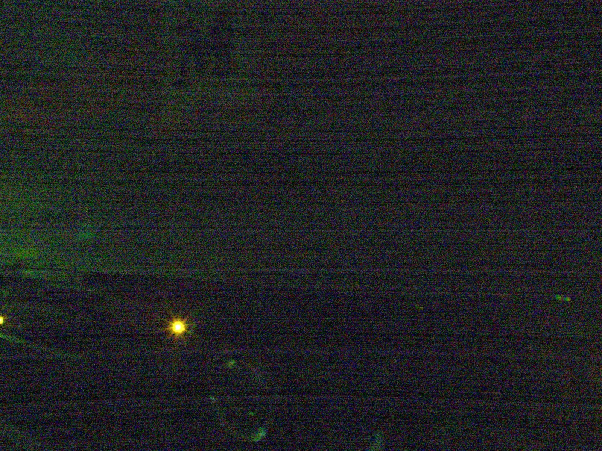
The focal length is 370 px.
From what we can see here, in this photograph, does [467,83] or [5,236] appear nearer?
[467,83]

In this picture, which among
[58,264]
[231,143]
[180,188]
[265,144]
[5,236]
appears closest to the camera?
[265,144]

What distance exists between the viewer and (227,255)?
7.38 feet

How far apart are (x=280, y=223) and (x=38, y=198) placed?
262 cm

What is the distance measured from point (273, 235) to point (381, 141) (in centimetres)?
76

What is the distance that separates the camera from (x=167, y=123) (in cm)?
252

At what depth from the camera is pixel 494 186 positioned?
62.4 inches

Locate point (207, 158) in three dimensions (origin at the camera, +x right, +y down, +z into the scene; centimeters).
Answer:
(-56, -39, 220)

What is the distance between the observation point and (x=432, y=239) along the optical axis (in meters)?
1.66

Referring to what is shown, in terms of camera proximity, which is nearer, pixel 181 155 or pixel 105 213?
pixel 181 155

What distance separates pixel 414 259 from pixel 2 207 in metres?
4.18

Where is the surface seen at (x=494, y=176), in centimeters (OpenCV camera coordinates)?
(80, -20, 157)

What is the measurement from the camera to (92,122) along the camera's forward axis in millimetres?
2937

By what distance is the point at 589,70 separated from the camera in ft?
4.71

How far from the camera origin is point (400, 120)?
1757 millimetres

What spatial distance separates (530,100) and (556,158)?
25 centimetres

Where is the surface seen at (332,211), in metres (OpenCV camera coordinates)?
(0.16, -0.07, 1.92)

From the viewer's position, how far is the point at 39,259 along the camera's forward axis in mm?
3336

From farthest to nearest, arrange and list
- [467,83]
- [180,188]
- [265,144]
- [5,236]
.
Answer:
[5,236] → [180,188] → [265,144] → [467,83]

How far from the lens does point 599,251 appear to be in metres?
1.41

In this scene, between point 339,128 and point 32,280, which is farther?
point 32,280

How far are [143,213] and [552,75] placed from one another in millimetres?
2449

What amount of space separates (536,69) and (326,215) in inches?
41.4
